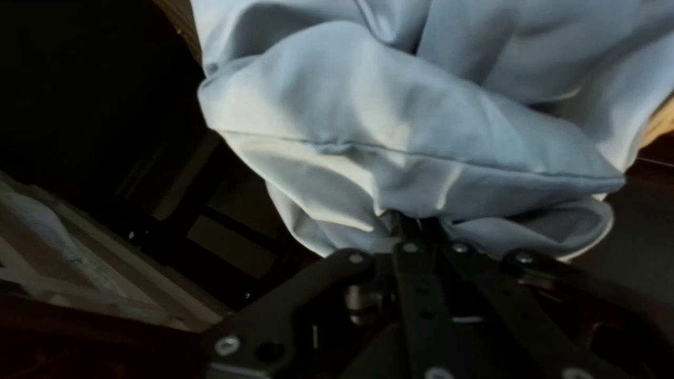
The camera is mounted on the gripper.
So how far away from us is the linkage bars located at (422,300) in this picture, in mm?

94 millimeters

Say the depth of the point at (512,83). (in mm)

142 millimeters

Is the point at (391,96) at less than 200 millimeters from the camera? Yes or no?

yes

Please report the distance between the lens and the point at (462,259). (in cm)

12.1 centimeters

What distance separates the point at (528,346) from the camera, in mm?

76 millimeters

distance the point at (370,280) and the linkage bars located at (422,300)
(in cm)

2.9 centimeters

